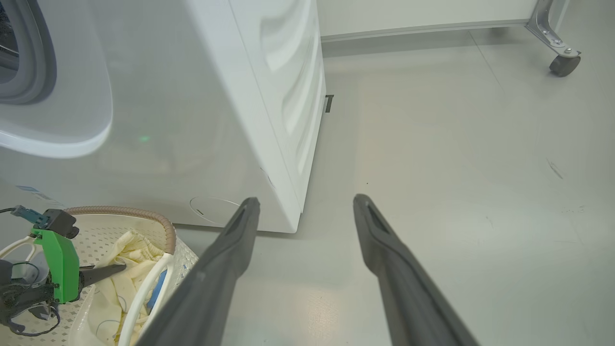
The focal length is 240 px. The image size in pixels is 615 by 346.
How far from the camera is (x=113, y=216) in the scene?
36.6 centimetres

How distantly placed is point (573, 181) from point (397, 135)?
318 millimetres

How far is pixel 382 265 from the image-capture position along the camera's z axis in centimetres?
8.2

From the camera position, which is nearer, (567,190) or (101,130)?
(101,130)

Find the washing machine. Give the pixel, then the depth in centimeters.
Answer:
(269,96), 27.0 centimeters

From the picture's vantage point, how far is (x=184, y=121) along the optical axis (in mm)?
224

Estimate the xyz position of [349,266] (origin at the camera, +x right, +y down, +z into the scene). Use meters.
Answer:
(0.067, 0.150, 0.383)

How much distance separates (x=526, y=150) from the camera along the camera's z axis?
1.515ft

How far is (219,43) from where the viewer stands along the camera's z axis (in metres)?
0.18

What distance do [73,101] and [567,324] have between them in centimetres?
65.6

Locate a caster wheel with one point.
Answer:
(565,65)

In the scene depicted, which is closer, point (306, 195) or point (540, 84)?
point (306, 195)

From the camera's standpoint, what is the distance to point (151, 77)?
0.19 metres

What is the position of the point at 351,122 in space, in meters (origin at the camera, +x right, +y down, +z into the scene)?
(0.112, -0.127, 0.601)

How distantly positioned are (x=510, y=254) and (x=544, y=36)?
63.0 centimetres

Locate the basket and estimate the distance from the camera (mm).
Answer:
(125,214), 355 mm

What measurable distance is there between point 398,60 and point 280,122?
0.62 metres

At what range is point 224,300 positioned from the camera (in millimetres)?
71

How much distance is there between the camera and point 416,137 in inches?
21.02

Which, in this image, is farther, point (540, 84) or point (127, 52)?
point (540, 84)
